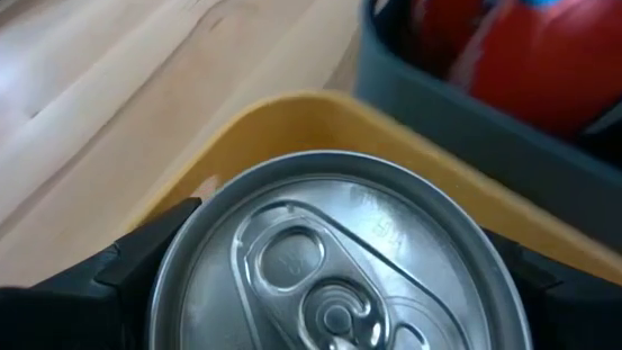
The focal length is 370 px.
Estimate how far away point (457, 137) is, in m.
0.149
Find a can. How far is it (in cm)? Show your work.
Location: (330, 256)
Edges: (168, 250), (495, 250)
Span in pixels = 495 - 168 = 327 px
Physical span ≈ 5.9 cm
Depth = focal length * physical span / span in pixels = 370 * 5.9 / 327 = 6.7 cm
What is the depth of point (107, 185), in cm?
19.8
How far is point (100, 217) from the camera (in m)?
0.190
